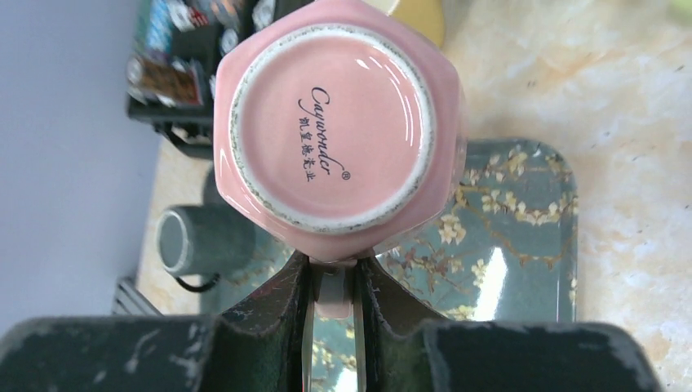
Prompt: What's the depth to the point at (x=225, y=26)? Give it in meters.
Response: 0.43 m

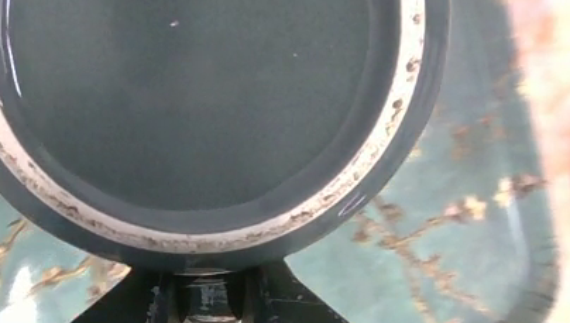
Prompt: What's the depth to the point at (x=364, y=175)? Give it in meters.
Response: 0.10 m

